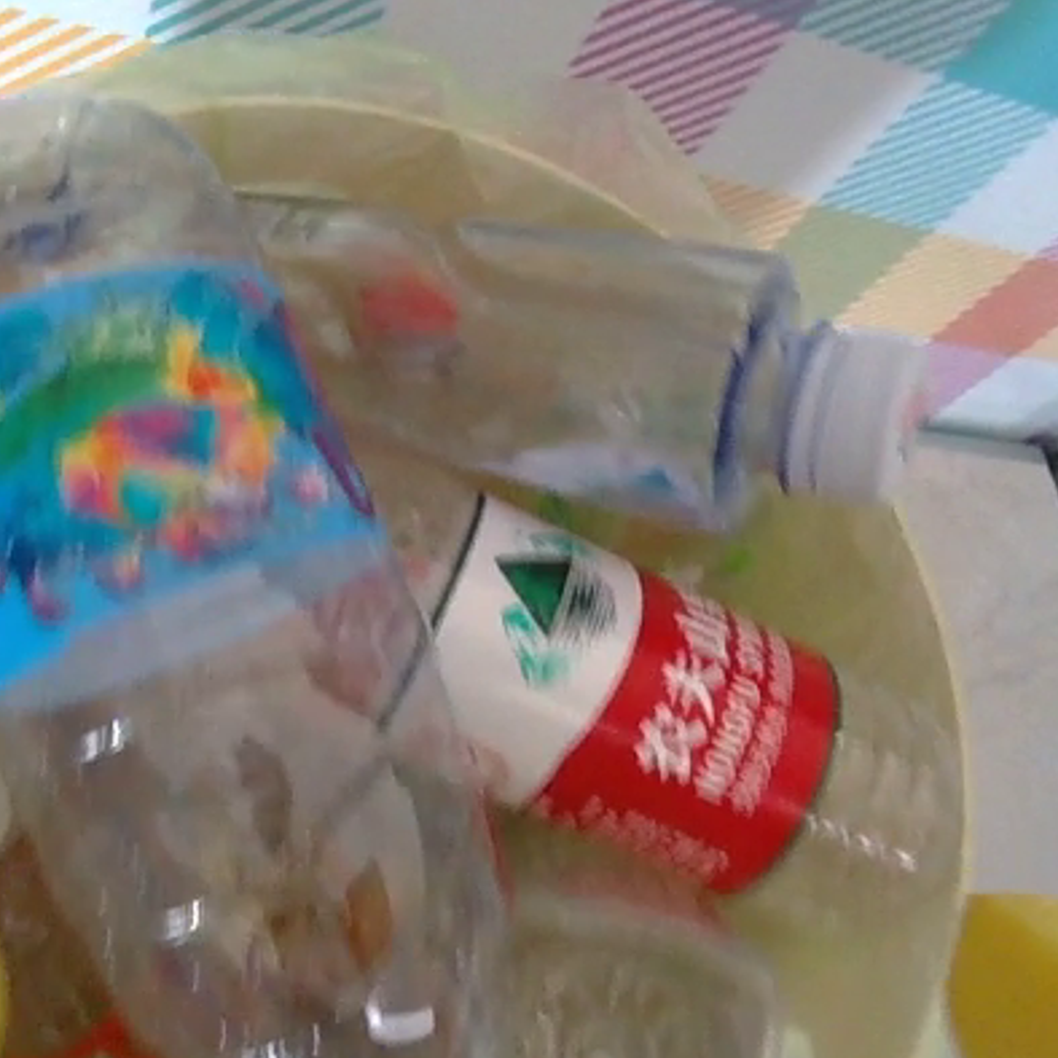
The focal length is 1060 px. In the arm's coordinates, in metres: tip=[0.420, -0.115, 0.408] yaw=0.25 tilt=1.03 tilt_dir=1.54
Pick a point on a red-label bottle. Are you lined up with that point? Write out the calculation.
Red-label bottle: pixel (653, 702)
Going straight down, the gripper lands at: (262, 1028)
Gap right in the picture ≈ 0.081 m
Gap up in the picture ≈ 0.067 m
Picture right, in the arm's axes = (cos(yaw), sin(yaw)) = (cos(0.25), sin(0.25)) = (0.969, 0.247)
Picture up, in the arm's axes = (-sin(yaw), cos(yaw)) = (-0.247, 0.969)
Move = gap right × picture right + gap up × picture up = 0.081 × (0.969, 0.247) + 0.067 × (-0.247, 0.969) = (0.062, 0.085) m
Target = tip + move = (0.420, -0.115) + (0.062, 0.085) = (0.482, -0.030) m
Distance to move = √(0.062² + 0.085²) = 0.105 m
Lined up (within 0.02 m)? 0.105 ≥ 0.02, so no
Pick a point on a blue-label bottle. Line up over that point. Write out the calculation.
Blue-label bottle: pixel (130, 473)
Going straight down, the gripper lands at: (262, 1028)
Gap right in the picture ≈ -0.032 m
Gap up in the picture ≈ 0.067 m
Picture right, in the arm's axes = (cos(yaw), sin(yaw)) = (cos(0.25), sin(0.25)) = (0.969, 0.247)
Picture up, in the arm's axes = (-sin(yaw), cos(yaw)) = (-0.247, 0.969)
Move = gap right × picture right + gap up × picture up = -0.032 × (0.969, 0.247) + 0.067 × (-0.247, 0.969) = (-0.048, 0.057) m
Target = tip + move = (0.420, -0.115) + (-0.048, 0.057) = (0.372, -0.058) m
Distance to move = √((-0.048)² + 0.057²) = 0.075 m
Already lined up (within 0.02 m)? 0.075 ≥ 0.02, so no
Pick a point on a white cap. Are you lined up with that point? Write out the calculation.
White cap: pixel (855, 414)
Going straight down, the gripper lands at: (262, 1028)
Gap right in the picture ≈ 0.086 m
Gap up in the picture ≈ 0.099 m
Picture right, in the arm's axes = (cos(yaw), sin(yaw)) = (cos(0.25), sin(0.25)) = (0.969, 0.247)
Picture up, in the arm's axes = (-sin(yaw), cos(yaw)) = (-0.247, 0.969)
Move = gap right × picture right + gap up × picture up = 0.086 × (0.969, 0.247) + 0.099 × (-0.247, 0.969) = (0.059, 0.117) m
Target = tip + move = (0.420, -0.115) + (0.059, 0.117) = (0.479, 0.002) m
Distance to move = √(0.059² + 0.117²) = 0.131 m
Lined up (within 0.02 m)? 0.131 ≥ 0.02, so no
